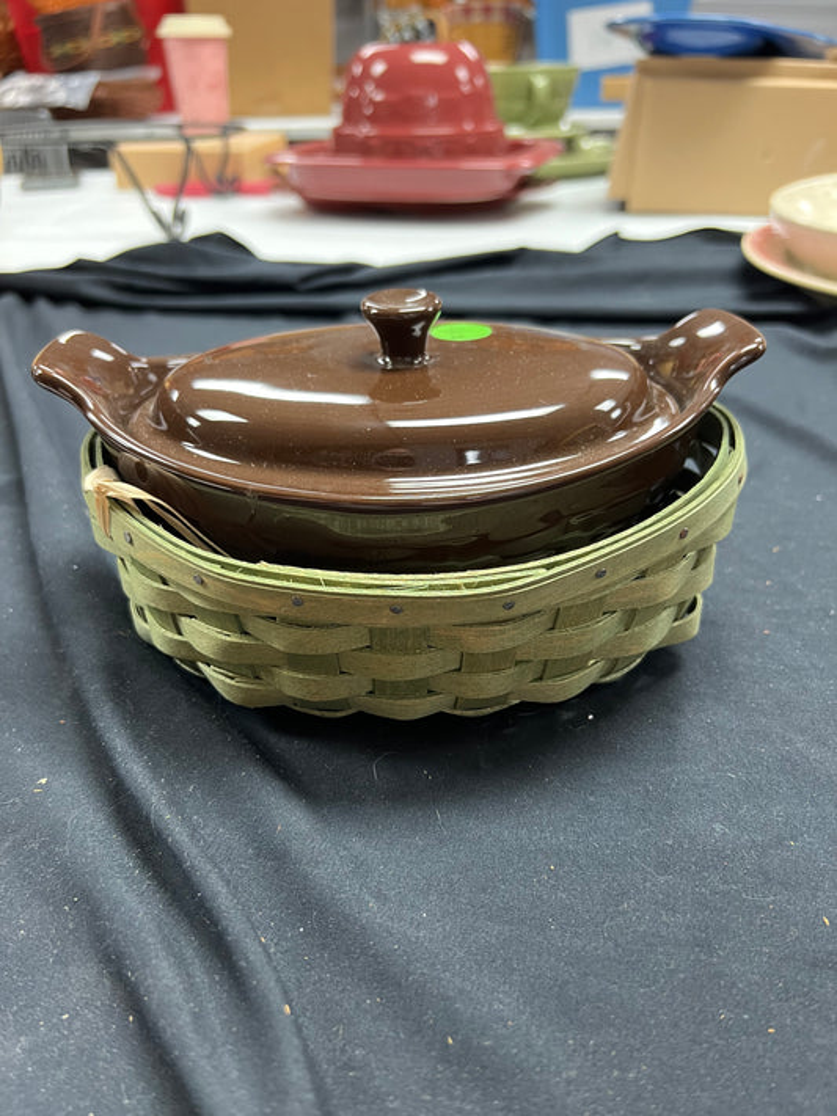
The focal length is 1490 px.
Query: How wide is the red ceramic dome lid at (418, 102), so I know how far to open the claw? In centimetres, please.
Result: Approximately 12.1 cm
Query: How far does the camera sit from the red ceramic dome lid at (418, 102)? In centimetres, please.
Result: Approximately 119.3 cm
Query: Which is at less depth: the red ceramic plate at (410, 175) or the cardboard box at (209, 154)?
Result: The red ceramic plate
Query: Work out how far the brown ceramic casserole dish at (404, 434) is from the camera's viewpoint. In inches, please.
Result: Approximately 26.1 in
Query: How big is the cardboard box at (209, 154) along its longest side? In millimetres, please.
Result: Approximately 160 mm
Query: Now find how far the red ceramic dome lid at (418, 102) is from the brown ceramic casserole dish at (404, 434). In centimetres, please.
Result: Approximately 61.3 cm
